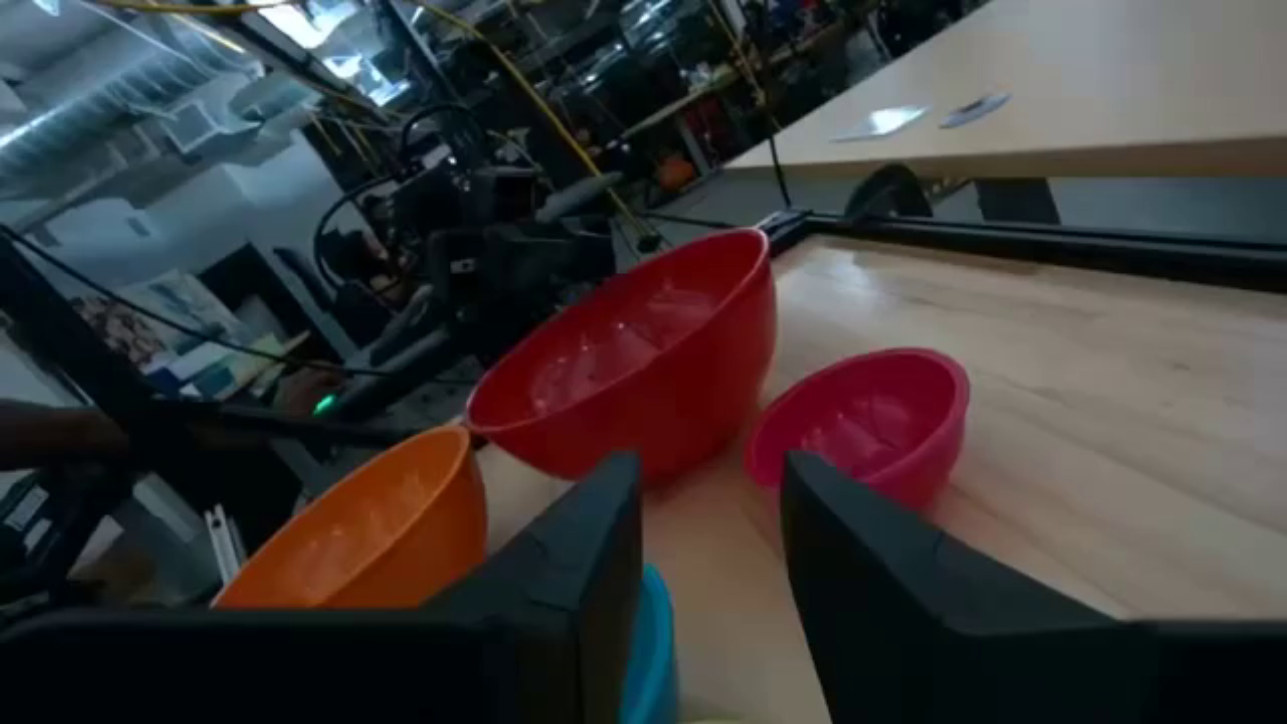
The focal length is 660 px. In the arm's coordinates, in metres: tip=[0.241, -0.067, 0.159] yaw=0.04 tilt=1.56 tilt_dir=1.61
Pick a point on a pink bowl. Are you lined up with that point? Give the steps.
Pink bowl: pixel (861, 423)
Spot straight below the gripper: below the picture
Offset right in the picture ~ 0.044 m
Offset up in the picture ~ 0.225 m
Picture right, in the arm's axes = (cos(yaw), sin(yaw)) = (cos(0.04), sin(0.04)) = (0.999, 0.040)
Picture up, in the arm's axes = (-sin(yaw), cos(yaw)) = (-0.040, 0.999)
Move = offset right * picture right + offset up * picture up = 0.044 * (0.999, 0.040) + 0.225 * (-0.040, 0.999) = (0.035, 0.227) m
Target = tip + move = (0.241, -0.067) + (0.035, 0.227) = (0.276, 0.160) m
Length of the move = sqrt(0.035**2 + 0.227**2) = 0.230 m
Lined up (within 0.02 m)? 0.230 >= 0.02, so no
